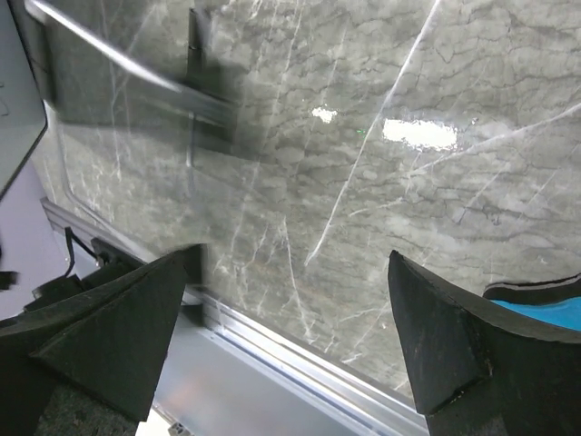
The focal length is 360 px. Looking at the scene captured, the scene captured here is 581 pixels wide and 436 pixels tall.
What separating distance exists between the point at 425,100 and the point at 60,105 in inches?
19.03

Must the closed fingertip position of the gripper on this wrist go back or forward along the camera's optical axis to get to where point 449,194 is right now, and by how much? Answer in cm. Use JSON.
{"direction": "forward", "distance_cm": 6.6}

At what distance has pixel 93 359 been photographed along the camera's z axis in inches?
3.33

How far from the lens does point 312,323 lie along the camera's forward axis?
0.353 metres

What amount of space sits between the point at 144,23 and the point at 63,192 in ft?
1.408

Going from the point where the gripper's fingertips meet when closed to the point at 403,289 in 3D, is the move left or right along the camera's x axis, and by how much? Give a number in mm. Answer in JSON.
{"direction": "right", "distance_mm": 43}

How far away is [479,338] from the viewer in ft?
0.238

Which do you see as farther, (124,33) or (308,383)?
(308,383)

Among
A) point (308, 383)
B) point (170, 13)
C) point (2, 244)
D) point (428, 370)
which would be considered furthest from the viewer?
point (2, 244)

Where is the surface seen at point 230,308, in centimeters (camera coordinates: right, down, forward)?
(-8.3, 11.4, 43.9)

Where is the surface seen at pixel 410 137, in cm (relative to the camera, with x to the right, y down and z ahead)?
(6.8, -4.7, 21.4)

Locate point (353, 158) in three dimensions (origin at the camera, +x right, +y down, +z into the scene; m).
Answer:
(0.038, -0.039, 0.243)

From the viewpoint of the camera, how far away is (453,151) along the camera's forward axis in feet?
0.666

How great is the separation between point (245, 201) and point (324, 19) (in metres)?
0.171

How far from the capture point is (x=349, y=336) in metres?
0.328

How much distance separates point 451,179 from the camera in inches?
8.28

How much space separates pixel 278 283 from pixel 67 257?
2.079ft

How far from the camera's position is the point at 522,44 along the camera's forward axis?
0.164 m

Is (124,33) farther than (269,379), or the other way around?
(269,379)

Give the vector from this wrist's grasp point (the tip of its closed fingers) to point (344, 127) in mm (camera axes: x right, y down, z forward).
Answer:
(37, -77, 88)

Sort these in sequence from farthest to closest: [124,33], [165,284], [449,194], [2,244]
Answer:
[2,244] > [124,33] > [449,194] > [165,284]

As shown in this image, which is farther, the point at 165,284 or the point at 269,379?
the point at 269,379

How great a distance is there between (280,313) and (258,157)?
0.174 metres

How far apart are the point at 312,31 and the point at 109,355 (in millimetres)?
207

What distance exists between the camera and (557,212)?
0.607 ft

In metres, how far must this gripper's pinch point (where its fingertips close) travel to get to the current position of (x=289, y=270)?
0.191

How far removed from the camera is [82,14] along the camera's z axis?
35.5 centimetres
